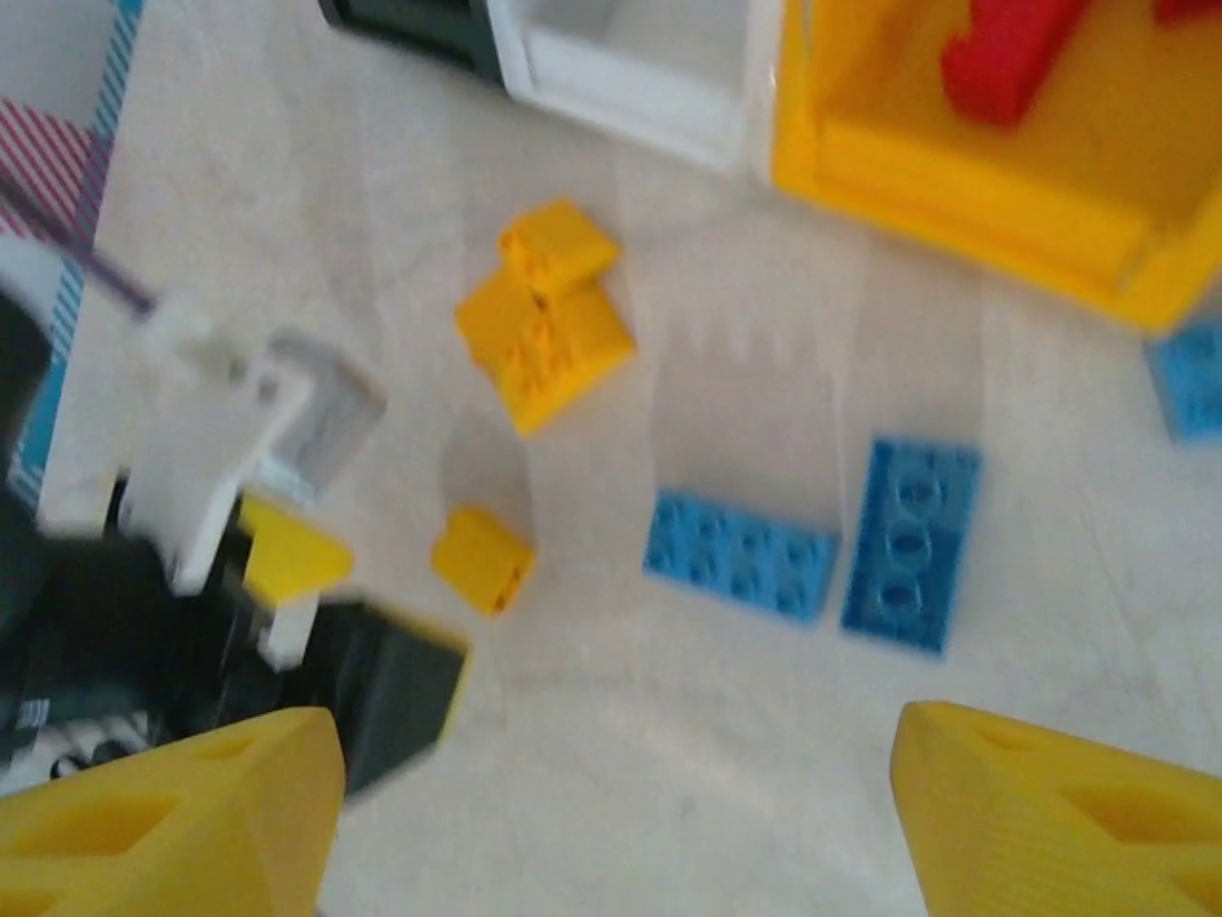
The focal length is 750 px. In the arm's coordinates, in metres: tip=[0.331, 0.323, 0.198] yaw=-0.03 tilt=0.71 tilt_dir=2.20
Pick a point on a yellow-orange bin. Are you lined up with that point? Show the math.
Yellow-orange bin: pixel (955, 191)
Spot straight below the gripper: (854, 606)
Gap right in the picture: about 0.037 m
Gap up in the picture: about 0.116 m
Picture right, in the arm's axes = (cos(yaw), sin(yaw)) = (cos(-0.03), sin(-0.03)) = (1.000, -0.030)
Picture up, in the arm's axes = (-sin(yaw), cos(yaw)) = (0.030, 1.000)
Move = gap right * picture right + gap up * picture up = 0.037 * (1.000, -0.030) + 0.116 * (0.030, 1.000) = (0.040, 0.115) m
Target = tip + move = (0.331, 0.323) + (0.040, 0.115) = (0.371, 0.438) m
Distance to move = sqrt(0.040^2 + 0.115^2) = 0.122 m
Lined up (within 0.02 m)? 0.122 >= 0.02, so no
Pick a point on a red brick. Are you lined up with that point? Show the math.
Red brick: pixel (1003, 46)
Spot straight below the gripper: (854, 606)
Gap right in the picture: about 0.050 m
Gap up in the picture: about 0.157 m
Picture right, in the arm's axes = (cos(yaw), sin(yaw)) = (cos(-0.03), sin(-0.03)) = (1.000, -0.030)
Picture up, in the arm's axes = (-sin(yaw), cos(yaw)) = (0.030, 1.000)
Move = gap right * picture right + gap up * picture up = 0.050 * (1.000, -0.030) + 0.157 * (0.030, 1.000) = (0.055, 0.155) m
Target = tip + move = (0.331, 0.323) + (0.055, 0.155) = (0.386, 0.478) m
Distance to move = sqrt(0.055^2 + 0.155^2) = 0.164 m
Lined up (within 0.02 m)? 0.164 >= 0.02, so no
